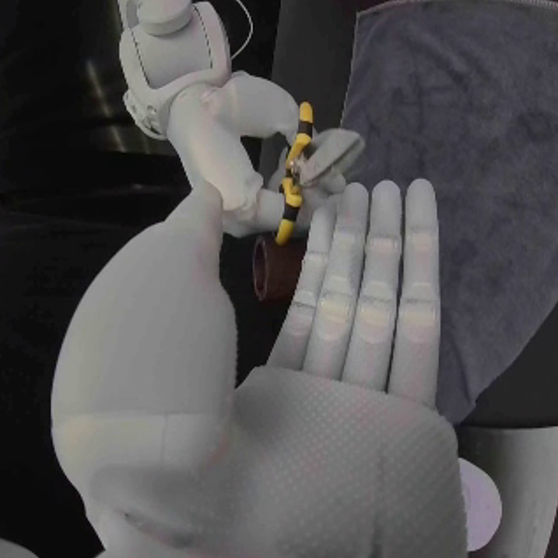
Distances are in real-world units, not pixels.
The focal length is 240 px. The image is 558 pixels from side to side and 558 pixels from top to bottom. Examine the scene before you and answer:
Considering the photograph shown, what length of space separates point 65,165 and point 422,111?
1.58 meters

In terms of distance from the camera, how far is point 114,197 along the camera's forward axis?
3.846 ft

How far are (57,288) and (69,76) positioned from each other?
0.82 m

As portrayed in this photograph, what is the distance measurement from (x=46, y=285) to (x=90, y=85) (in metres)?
0.79

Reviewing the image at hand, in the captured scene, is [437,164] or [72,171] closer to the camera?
[437,164]

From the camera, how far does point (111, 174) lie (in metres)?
1.07

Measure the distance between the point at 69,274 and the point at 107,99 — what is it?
708 millimetres

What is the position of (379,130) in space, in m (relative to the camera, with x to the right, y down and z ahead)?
(0.125, -0.139, 0.249)

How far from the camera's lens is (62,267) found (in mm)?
768

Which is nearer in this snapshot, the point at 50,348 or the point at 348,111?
the point at 348,111

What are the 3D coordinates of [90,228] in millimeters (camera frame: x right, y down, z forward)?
(-1003, -199, 991)

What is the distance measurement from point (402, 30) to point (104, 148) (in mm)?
1369

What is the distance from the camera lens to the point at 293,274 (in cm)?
35.7

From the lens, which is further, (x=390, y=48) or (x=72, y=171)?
(x=72, y=171)

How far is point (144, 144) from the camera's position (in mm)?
1027

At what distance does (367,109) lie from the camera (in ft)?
0.86

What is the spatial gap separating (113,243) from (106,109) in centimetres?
55.5

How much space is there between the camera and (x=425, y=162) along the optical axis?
0.648 ft

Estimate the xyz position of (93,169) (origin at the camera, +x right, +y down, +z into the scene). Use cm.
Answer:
(-104.1, -48.7, 100.9)

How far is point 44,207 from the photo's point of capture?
0.94m

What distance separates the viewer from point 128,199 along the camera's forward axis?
3.939 feet

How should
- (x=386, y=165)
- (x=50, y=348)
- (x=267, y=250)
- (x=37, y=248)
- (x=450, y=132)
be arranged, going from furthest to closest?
1. (x=37, y=248)
2. (x=50, y=348)
3. (x=267, y=250)
4. (x=386, y=165)
5. (x=450, y=132)

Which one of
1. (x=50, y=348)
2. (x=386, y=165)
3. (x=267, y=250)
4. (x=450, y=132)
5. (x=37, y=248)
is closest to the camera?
(x=450, y=132)
